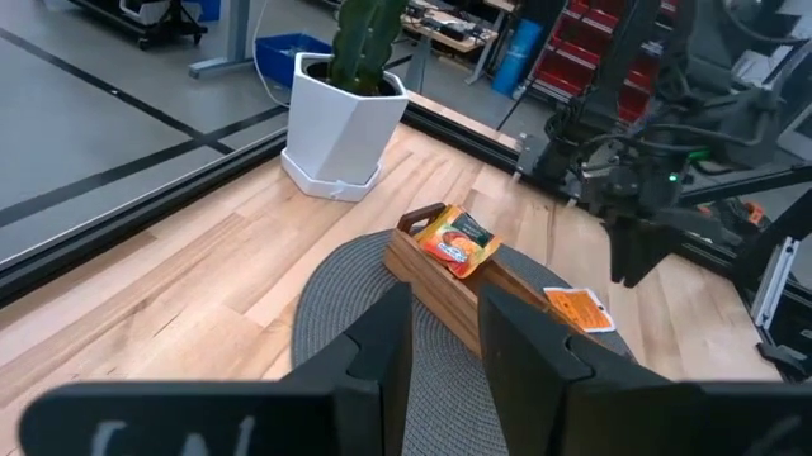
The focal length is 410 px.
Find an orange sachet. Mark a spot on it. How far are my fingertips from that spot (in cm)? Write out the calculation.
Where the fingertips would meet: pixel (447, 303), depth ≈ 11.0 cm
Orange sachet: pixel (454, 240), depth ≈ 42.0 cm
Forward = object depth − fingertip depth = 42.0 − 11.0 = 31.0 cm
Right of the fingertips ≈ 3.6 cm
Down from the fingertips ≈ -1.1 cm
Straight-line distance = √(forward² + right² + down²) = √(31.0² + 3.6² + (-1.1)²) = 31.2 cm
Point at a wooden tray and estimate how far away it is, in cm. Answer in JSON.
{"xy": [447, 293], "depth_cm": 39.4}
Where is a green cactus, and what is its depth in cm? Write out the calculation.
Position in the image: (368, 32)
Edge pixels: (337, 35), (391, 49)
Span in the image = √((391 − 337)² + (49 − 35)²) = 56 px
Physical span ≈ 5.9 cm
Depth = focal length × physical span ÷ span in the image = 410 × 5.9 ÷ 56 = 43.2 cm
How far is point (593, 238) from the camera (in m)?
0.661
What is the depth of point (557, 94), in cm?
417.3
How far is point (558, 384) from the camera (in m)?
0.061
